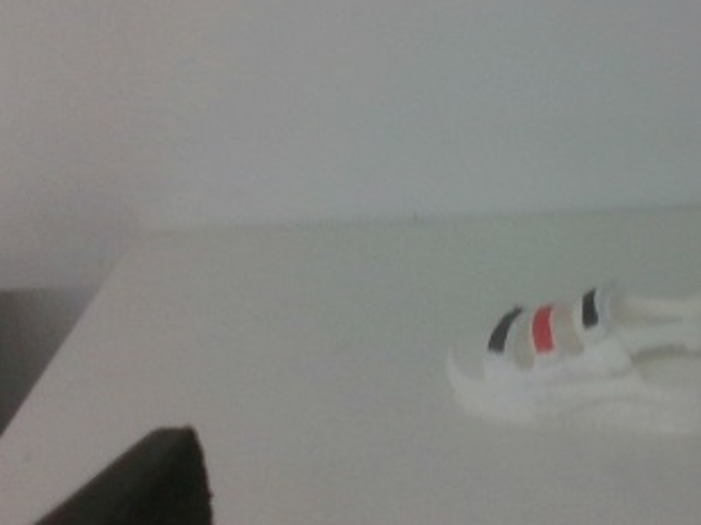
1. Depth to the shoe at pixel (592,364), please. I need it in inches.
The shoe at pixel (592,364) lies at roughly 17.1 inches from the camera.
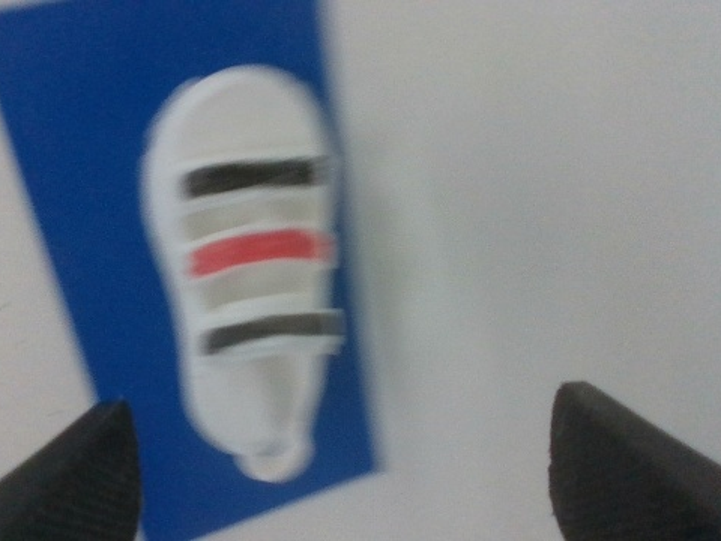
2. Depth to the shoe at pixel (248,257), please. I need it in inches.
The shoe at pixel (248,257) lies at roughly 7.7 inches from the camera.
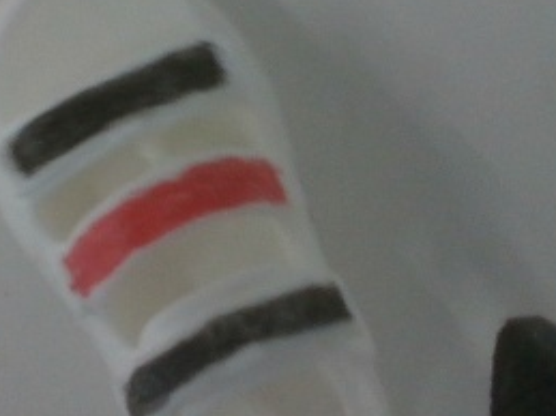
3. Depth to the shoe at pixel (177,260), please. I need it in inches.
The shoe at pixel (177,260) lies at roughly 6.5 inches from the camera.
